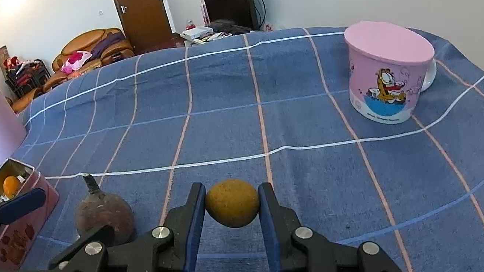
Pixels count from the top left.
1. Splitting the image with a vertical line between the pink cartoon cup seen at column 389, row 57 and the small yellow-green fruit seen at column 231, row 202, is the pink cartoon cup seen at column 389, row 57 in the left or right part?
Right
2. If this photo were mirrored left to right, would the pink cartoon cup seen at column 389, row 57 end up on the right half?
No
